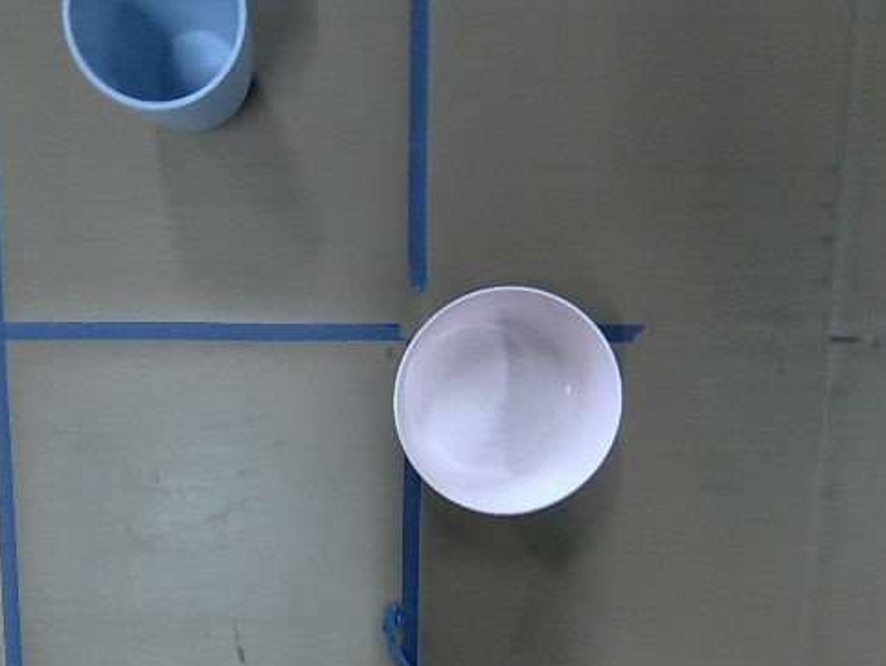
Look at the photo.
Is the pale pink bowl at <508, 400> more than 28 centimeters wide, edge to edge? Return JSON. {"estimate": false}
